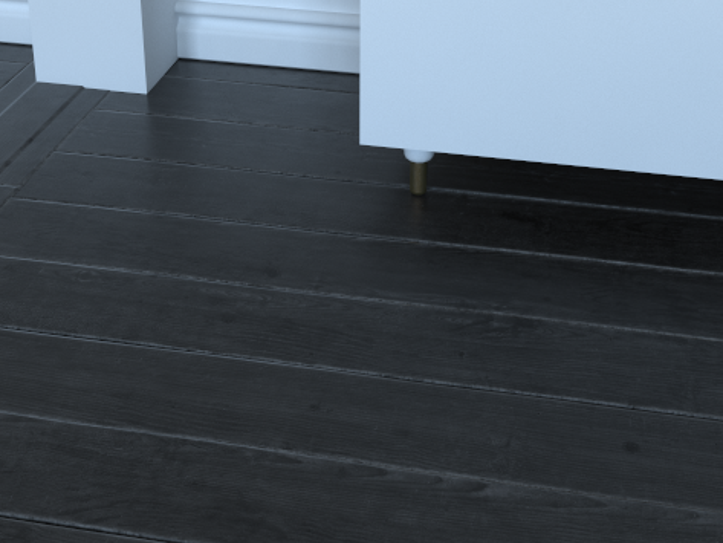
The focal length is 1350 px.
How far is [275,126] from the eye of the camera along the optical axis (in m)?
2.41

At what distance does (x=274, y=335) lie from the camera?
6.06ft

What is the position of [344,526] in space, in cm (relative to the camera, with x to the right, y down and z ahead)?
(-2, 28, 154)

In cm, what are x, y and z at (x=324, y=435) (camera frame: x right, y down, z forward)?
(-4, 20, 167)

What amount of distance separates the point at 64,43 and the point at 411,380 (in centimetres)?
112

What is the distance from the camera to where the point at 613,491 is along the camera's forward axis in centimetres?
159

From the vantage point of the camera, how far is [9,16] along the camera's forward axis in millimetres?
2701

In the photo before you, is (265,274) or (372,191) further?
(372,191)

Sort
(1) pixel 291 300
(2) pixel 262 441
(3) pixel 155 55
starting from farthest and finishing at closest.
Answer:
(3) pixel 155 55
(1) pixel 291 300
(2) pixel 262 441

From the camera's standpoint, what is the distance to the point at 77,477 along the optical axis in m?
1.60

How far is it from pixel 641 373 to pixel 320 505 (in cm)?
48

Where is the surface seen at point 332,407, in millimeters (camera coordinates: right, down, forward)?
(-36, 167, 1716)

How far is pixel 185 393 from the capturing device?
1.74 metres

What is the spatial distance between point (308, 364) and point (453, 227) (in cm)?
42

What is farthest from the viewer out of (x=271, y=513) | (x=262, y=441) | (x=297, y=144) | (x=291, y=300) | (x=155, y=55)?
(x=155, y=55)

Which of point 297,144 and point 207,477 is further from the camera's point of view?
point 297,144

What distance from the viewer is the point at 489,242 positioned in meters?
2.06

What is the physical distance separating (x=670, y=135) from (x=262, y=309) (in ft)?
2.11

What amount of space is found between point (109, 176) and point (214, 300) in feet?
1.41

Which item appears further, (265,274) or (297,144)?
(297,144)

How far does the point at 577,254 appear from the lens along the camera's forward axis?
2031 millimetres

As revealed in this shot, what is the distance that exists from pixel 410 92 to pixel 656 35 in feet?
1.23

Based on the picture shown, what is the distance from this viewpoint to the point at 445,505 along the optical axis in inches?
61.6
